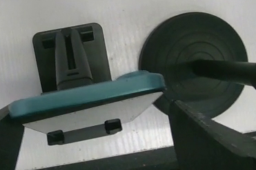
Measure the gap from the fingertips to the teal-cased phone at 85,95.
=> 37 mm.
